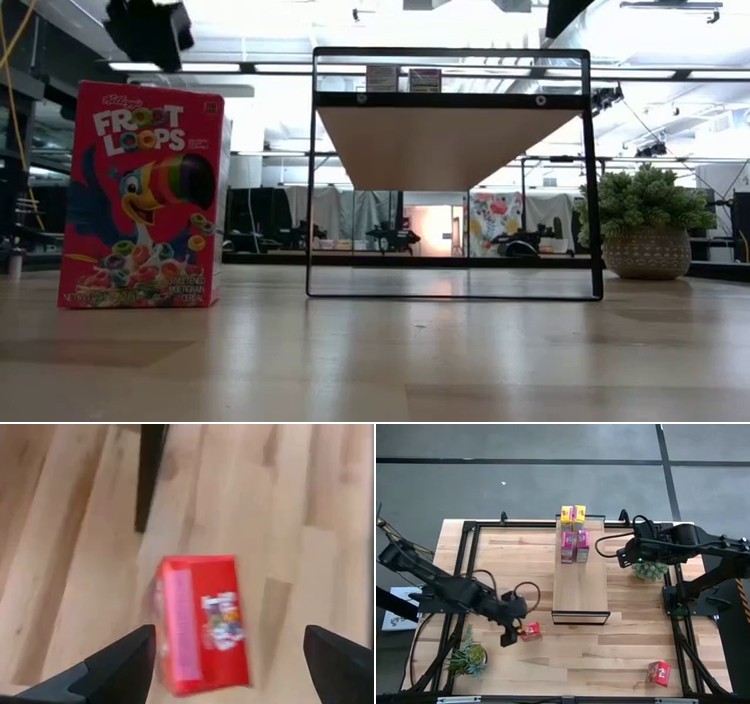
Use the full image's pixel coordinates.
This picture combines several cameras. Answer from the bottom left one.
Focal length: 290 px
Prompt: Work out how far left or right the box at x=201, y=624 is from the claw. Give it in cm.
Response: left by 1.3

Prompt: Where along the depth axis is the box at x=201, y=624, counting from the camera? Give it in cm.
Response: 15.4

